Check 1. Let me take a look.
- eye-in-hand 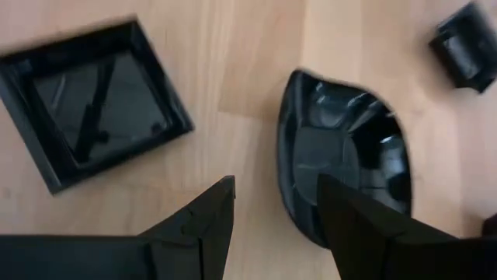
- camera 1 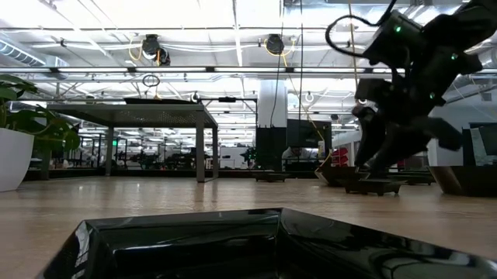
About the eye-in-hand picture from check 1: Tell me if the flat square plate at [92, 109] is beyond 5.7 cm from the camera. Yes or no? Yes
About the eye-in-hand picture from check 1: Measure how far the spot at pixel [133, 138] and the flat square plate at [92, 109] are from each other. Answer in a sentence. The estimated distance from the flat square plate at [92, 109] to the spot at pixel [133, 138] is 2.2 cm.
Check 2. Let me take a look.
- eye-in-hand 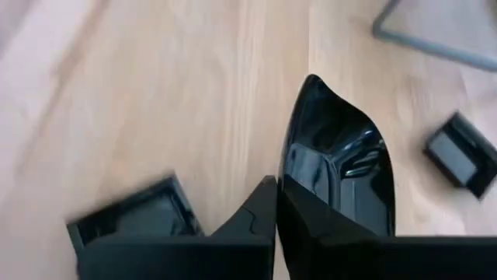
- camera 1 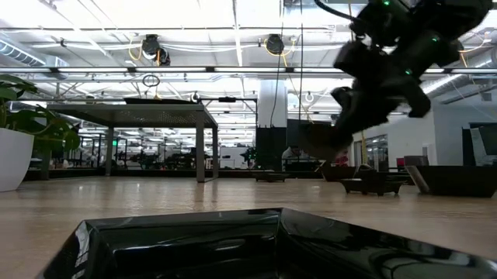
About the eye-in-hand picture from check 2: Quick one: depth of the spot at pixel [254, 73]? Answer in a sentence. The scene depth at the spot at pixel [254, 73] is 22.5 cm.
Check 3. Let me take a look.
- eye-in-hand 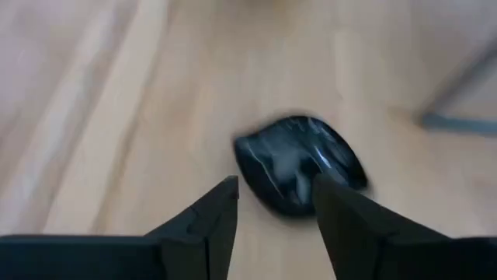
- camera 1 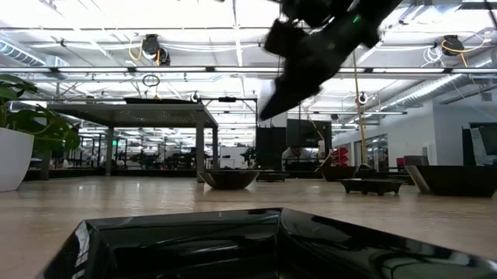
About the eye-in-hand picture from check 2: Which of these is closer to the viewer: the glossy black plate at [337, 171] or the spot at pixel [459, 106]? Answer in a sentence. Looking at the glossy black plate at [337, 171] and the spot at pixel [459, 106], the camera sits closer to the glossy black plate at [337, 171].
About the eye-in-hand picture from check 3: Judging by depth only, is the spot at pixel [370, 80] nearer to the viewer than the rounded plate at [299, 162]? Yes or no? No
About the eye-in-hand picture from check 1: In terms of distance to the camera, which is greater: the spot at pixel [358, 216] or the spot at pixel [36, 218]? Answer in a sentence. Between the spot at pixel [358, 216] and the spot at pixel [36, 218], the greater distance from the camera belongs to the spot at pixel [36, 218].
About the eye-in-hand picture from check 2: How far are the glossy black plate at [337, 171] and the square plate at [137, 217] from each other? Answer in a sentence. Measured in 3D, the distance from the glossy black plate at [337, 171] to the square plate at [137, 217] is 12.1 cm.
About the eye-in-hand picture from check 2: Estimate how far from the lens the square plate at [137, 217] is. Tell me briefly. The square plate at [137, 217] sits 15.3 cm from the camera.
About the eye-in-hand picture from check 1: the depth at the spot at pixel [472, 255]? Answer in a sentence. The z-distance from the camera to the spot at pixel [472, 255] is 3.9 cm.
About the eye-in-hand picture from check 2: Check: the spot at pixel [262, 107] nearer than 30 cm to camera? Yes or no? Yes
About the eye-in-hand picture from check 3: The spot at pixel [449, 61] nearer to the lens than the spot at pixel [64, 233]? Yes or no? No
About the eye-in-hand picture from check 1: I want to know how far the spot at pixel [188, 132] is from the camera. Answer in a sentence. Relative to the camera, the spot at pixel [188, 132] sits at a depth of 12.5 cm.
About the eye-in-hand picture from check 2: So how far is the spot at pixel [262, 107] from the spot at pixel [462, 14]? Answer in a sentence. Measured point to point, the spot at pixel [262, 107] and the spot at pixel [462, 14] are 36.5 cm apart.
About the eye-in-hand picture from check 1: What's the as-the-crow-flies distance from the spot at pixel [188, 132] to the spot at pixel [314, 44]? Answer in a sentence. The real-world distance between the spot at pixel [188, 132] and the spot at pixel [314, 44] is approximately 10.8 cm.
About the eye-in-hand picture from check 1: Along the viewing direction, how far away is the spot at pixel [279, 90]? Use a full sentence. The camera's distance to the spot at pixel [279, 90] comes out to 15.6 cm.
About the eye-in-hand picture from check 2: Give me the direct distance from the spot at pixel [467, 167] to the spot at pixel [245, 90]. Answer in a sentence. Measured point to point, the spot at pixel [467, 167] and the spot at pixel [245, 90] are 21.3 cm apart.
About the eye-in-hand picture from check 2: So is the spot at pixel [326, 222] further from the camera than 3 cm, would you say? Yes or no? Yes
